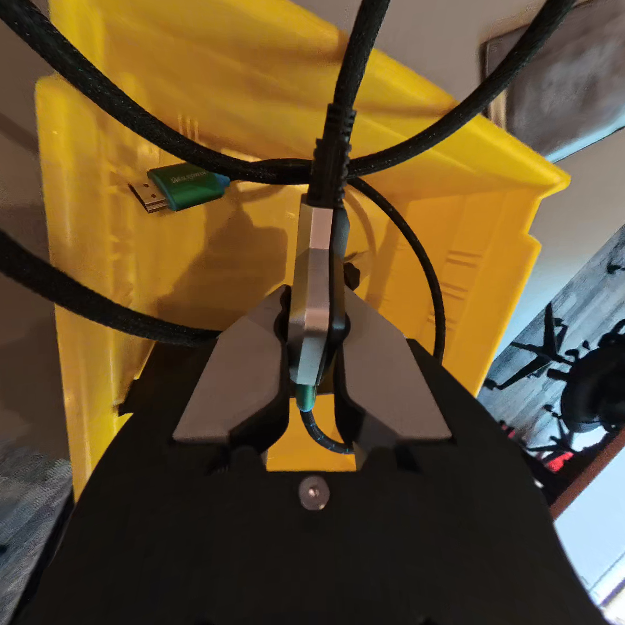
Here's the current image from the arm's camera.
The black plug at (329, 162) and the yellow bin at (237, 101) differ in depth, and the closer of them is the black plug.
Of the slim silver HDMI switch at (313, 270) and the spot at pixel (316, 462), nearest the camera position is the slim silver HDMI switch at (313, 270).
The range from the camera to the green-shelled plug at (306, 397) is 0.108 m.
The spot at pixel (375, 94) sits 0.098 m from the camera.
The extra depth of the spot at pixel (502, 401) over the spot at pixel (205, 29) is 1.883 m.
The 3D distance between the yellow bin at (237, 101) and the spot at pixel (205, 29) comes to 0.036 m.
The range from the camera to the spot at pixel (618, 271) is 1.950 m.
